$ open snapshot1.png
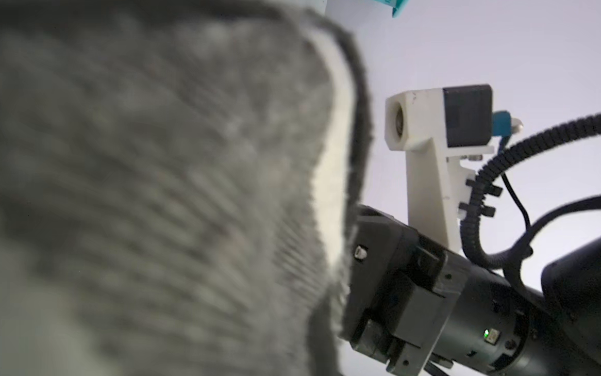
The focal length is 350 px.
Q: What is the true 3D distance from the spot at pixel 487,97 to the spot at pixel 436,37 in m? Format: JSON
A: {"result_m": 0.466}
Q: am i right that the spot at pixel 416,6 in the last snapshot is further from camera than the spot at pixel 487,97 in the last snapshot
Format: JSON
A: {"result": true}
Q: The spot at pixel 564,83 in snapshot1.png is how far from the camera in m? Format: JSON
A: {"result_m": 0.639}
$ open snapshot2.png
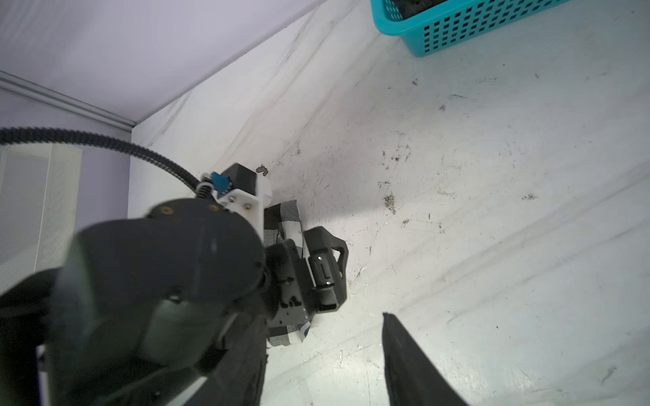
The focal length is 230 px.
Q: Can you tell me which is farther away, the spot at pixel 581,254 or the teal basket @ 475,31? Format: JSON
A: {"result": "teal basket @ 475,31"}
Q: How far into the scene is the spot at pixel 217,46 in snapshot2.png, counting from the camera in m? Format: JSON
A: {"result_m": 0.536}
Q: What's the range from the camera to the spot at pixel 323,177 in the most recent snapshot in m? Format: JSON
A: {"result_m": 0.386}
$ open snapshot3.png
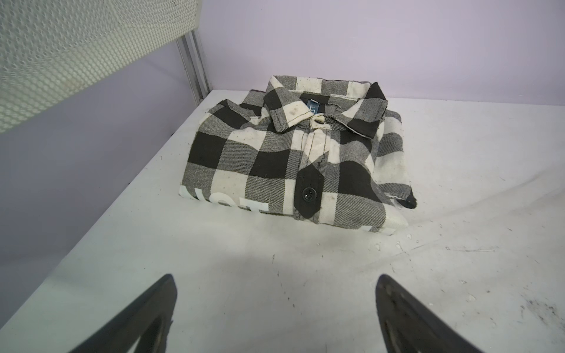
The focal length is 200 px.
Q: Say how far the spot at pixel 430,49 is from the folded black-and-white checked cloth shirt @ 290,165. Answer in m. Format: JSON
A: {"result_m": 0.332}
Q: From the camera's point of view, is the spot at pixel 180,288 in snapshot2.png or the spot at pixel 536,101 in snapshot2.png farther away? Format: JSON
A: {"result": "spot at pixel 536,101 in snapshot2.png"}
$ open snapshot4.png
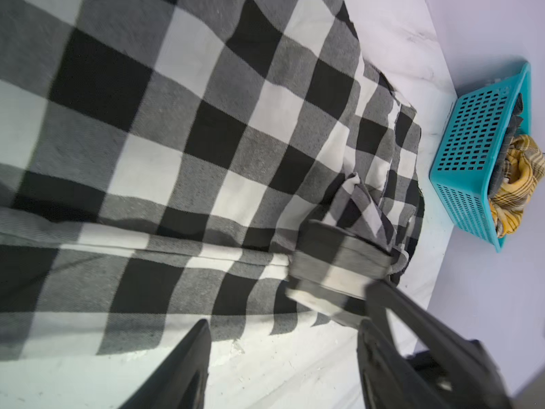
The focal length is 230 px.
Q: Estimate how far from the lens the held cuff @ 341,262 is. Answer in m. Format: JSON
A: {"result_m": 0.168}
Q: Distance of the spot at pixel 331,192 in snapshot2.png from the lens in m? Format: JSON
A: {"result_m": 0.375}
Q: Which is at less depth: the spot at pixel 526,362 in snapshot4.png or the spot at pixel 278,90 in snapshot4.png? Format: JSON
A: {"result": "spot at pixel 278,90 in snapshot4.png"}
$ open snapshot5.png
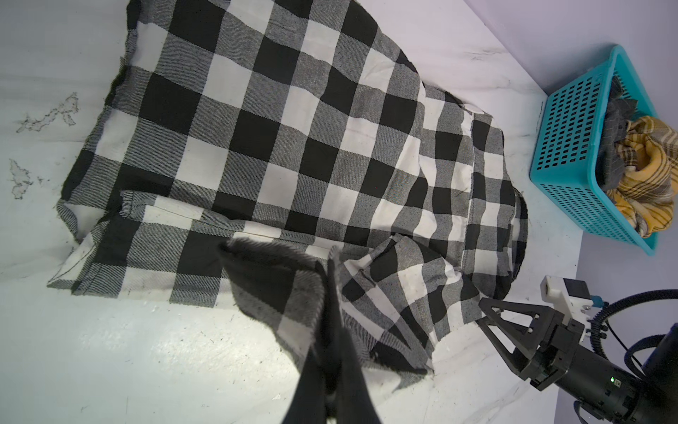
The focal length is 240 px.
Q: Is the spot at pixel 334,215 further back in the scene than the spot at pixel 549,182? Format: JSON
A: {"result": false}
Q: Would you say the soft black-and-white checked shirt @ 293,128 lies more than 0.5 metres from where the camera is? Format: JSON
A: {"result": false}
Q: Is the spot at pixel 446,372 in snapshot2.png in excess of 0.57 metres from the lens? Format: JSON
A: {"result": false}
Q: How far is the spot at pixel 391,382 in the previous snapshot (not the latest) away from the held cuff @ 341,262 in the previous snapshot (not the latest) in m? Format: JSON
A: {"result_m": 0.104}
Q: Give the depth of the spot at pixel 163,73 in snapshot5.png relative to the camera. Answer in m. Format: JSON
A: {"result_m": 0.219}
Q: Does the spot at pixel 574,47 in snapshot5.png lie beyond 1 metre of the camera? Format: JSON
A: {"result": false}
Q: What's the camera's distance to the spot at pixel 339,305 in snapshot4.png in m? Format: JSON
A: {"result_m": 0.176}
